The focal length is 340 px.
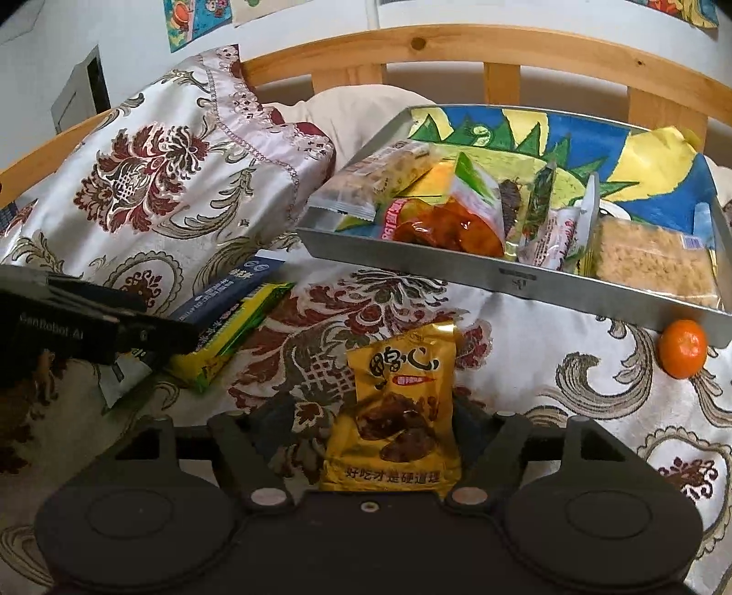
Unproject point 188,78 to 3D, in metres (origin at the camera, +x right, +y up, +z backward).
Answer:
(-0.262, 0.340, -0.350)

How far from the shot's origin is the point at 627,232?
0.627ft

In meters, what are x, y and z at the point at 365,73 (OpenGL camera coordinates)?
(-0.007, 0.342, -0.397)

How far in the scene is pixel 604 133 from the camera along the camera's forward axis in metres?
0.270

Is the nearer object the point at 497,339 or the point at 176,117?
the point at 497,339

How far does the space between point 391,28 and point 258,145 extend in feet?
0.808

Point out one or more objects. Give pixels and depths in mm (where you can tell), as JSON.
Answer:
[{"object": "small orange", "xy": [683, 348]}, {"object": "grey metal tray", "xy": [512, 274], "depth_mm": 195}, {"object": "snack pouch", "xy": [393, 407]}]

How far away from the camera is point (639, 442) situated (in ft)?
0.387

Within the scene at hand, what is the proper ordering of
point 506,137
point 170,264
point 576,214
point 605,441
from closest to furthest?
point 605,441 → point 576,214 → point 170,264 → point 506,137

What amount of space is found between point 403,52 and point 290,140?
199 mm

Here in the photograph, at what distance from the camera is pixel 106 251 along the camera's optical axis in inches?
10.96

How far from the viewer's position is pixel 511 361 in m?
0.176

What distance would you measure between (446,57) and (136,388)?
479 mm

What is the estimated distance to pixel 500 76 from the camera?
12.79 inches

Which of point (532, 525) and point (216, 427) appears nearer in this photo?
point (532, 525)

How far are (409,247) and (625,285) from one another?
14.6 cm

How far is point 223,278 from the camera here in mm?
250

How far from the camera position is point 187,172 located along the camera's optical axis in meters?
0.349
